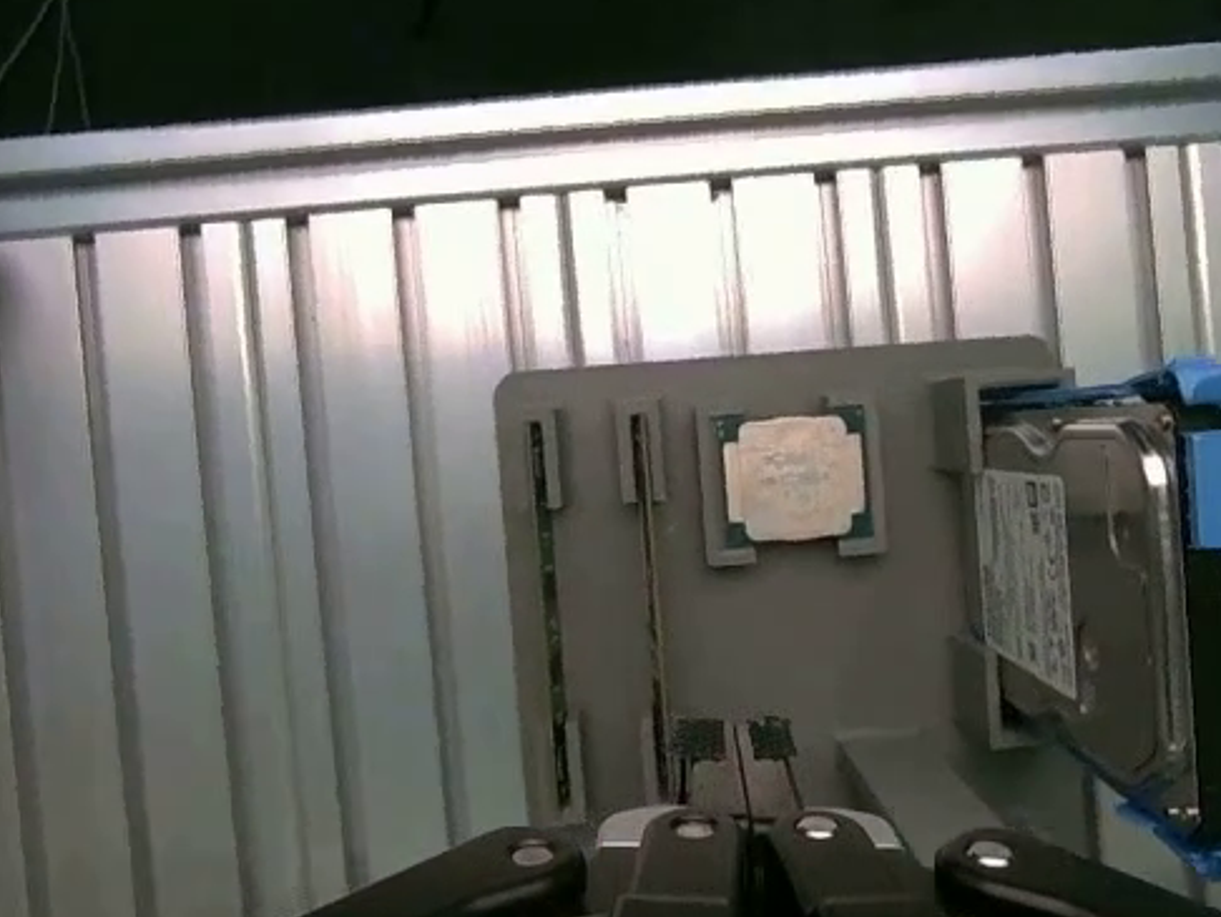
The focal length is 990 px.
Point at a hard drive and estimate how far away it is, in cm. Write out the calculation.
Position in the image: (1121, 626)
Edge pixels: (1111, 404), (1134, 803)
Apparent size = sqrt((1134 - 1111)^2 + (803 - 404)^2) = 400 px
Real size ≈ 10.0 cm
Depth = focal length * real size / apparent size = 990 * 10.0 / 400 = 24.8 cm
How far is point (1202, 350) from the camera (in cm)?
38.0
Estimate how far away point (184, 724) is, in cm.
36.5
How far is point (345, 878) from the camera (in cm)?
36.8
